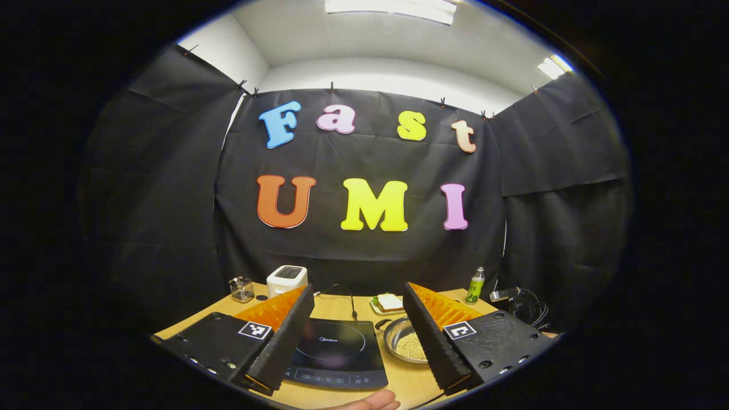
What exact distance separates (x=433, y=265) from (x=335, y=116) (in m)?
1.132

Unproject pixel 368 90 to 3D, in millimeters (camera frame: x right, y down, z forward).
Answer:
(37, -936, 1037)

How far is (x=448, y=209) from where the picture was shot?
92.5cm

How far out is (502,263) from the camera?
873 millimetres

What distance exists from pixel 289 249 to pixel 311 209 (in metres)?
0.250

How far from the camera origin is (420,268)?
0.880m

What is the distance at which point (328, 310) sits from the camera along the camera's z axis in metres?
0.599

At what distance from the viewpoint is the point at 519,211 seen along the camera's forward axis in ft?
2.625

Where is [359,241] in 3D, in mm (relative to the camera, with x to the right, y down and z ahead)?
(-17, 189, 886)

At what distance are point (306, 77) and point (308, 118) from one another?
3.167ft

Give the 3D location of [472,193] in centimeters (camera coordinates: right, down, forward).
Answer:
(66.6, -9.4, 95.6)

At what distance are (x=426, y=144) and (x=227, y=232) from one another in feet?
4.193

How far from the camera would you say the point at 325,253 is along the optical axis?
84.9 cm

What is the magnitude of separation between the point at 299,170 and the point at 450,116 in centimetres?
111.4

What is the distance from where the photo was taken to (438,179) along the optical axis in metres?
0.967

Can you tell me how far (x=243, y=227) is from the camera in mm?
782

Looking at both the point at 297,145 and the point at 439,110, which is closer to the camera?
the point at 297,145

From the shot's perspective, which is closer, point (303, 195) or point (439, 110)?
point (303, 195)

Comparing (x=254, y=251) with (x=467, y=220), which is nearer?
(x=254, y=251)

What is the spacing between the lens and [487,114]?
1.129 m

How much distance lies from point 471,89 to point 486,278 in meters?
1.950
